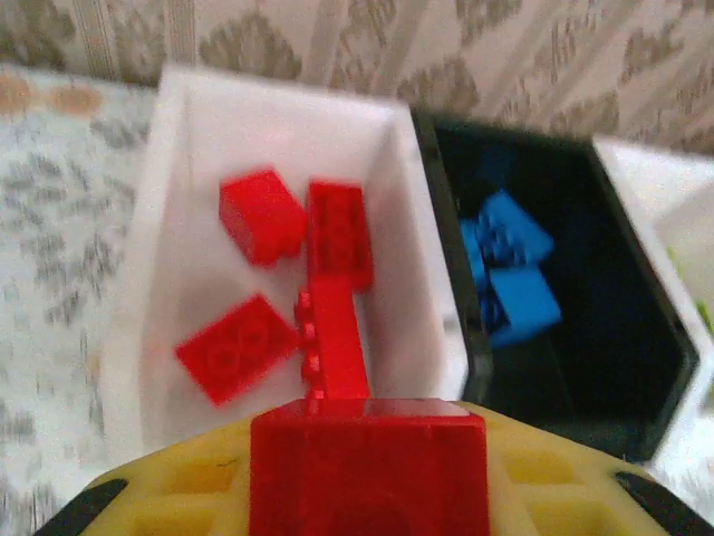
Q1. Less than 30 millimeters from the camera: is that where the red studded plastic brick seen at (367,446) is? (yes/no)
A1. no

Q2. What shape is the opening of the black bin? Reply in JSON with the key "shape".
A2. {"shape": "rectangular"}

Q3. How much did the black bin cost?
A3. Can't tell from the photo.

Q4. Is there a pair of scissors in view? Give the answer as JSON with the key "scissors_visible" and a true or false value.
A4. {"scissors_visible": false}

Q5. The red-filled white plastic bin seen at (167,223) or the blue-filled black plastic bin seen at (625,335): which one is farther away from the camera?
A5. the blue-filled black plastic bin

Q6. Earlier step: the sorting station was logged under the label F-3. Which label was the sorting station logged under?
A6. The sorting station was logged under the label F-3.

